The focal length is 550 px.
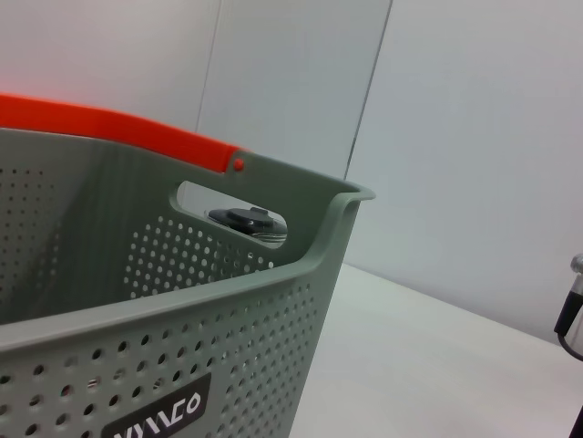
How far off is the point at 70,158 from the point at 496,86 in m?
0.603

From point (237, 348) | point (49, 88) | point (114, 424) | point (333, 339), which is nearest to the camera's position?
point (114, 424)

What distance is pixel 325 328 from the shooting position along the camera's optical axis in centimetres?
61.2

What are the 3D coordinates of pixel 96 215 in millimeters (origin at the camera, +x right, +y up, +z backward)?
(-154, 5, -455)

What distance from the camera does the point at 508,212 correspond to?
0.802 meters

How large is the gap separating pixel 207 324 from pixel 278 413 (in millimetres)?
123

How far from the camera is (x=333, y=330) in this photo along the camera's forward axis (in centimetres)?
61.2

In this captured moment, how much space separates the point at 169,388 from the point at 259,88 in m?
0.471

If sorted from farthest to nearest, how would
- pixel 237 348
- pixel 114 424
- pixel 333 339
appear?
pixel 333 339
pixel 237 348
pixel 114 424

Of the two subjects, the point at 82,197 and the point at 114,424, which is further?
the point at 82,197

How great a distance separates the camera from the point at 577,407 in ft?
1.882

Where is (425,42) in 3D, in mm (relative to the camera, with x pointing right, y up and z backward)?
(206, 265, -822)

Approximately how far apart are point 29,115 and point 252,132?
0.958 feet

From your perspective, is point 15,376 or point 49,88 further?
point 49,88

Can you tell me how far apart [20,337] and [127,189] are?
31.8 centimetres

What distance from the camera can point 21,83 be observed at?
1.297 ft

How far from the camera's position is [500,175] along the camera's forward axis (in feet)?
2.627

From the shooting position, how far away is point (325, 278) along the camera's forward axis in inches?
12.71

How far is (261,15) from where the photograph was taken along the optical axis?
596 mm

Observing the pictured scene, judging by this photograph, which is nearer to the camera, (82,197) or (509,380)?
(82,197)

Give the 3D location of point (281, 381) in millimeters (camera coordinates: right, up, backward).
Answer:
(-3, -89, -311)

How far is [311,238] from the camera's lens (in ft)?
1.255

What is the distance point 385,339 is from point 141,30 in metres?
0.404
